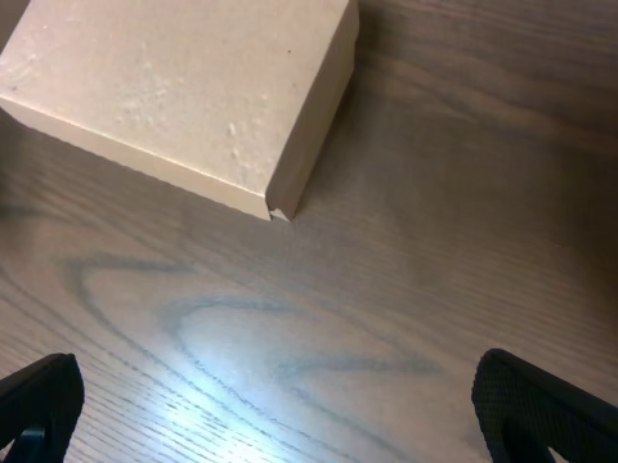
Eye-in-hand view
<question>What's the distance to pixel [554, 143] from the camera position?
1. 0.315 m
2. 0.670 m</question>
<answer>1. 0.315 m</answer>
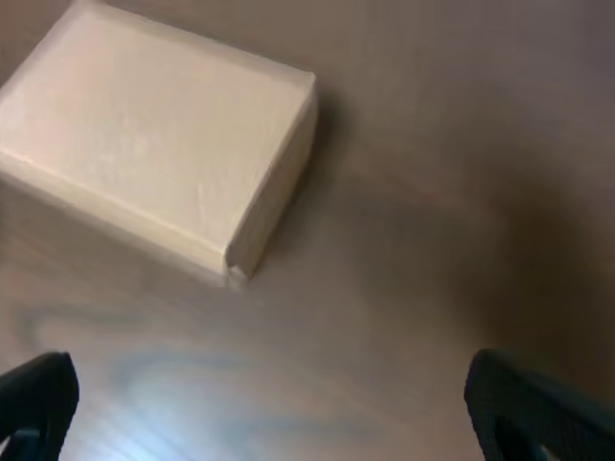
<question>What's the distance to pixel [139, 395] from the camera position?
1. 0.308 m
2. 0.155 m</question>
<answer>1. 0.308 m</answer>
